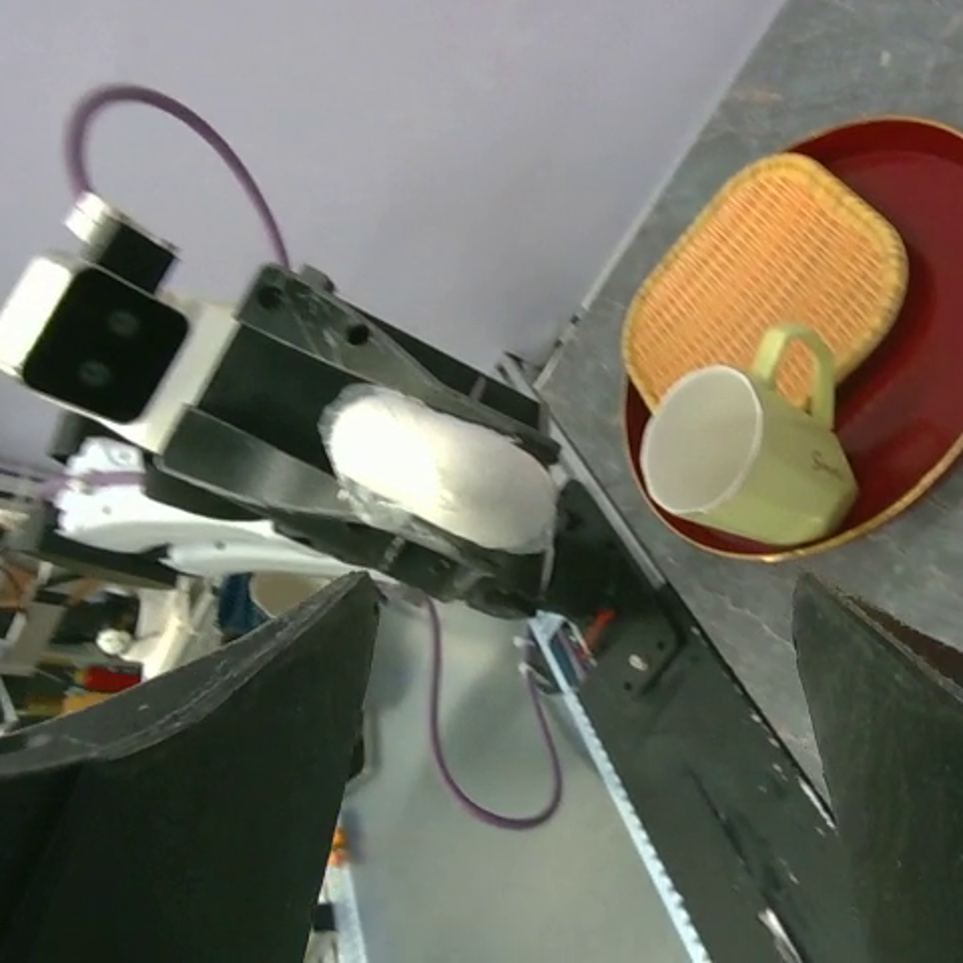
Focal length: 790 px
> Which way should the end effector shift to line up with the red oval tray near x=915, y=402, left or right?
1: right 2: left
1
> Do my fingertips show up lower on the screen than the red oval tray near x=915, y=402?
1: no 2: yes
2
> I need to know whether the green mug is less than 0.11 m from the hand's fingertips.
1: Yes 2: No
2
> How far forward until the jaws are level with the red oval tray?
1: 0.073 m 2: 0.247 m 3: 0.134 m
2
